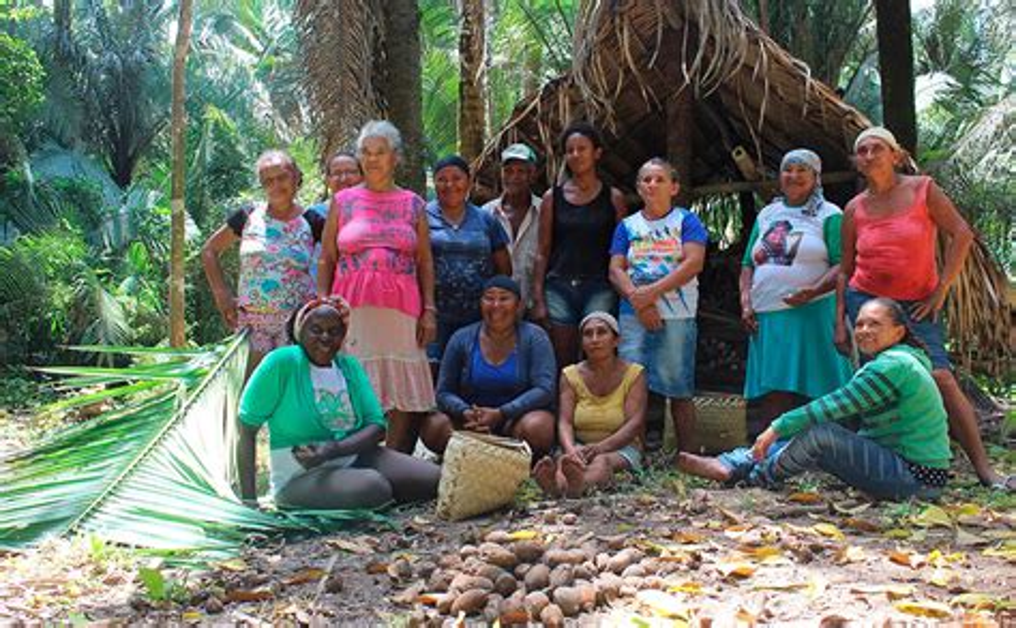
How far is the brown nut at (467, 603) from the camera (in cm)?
312.1
